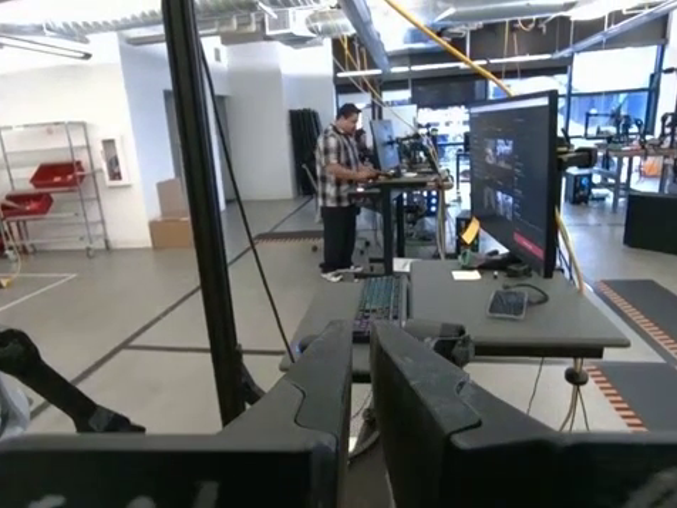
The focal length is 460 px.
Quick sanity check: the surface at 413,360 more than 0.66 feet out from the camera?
Nope.
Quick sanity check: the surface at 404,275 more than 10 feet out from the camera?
Nope.
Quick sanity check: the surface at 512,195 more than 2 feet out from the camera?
Yep.
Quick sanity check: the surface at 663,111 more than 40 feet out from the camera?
Nope.
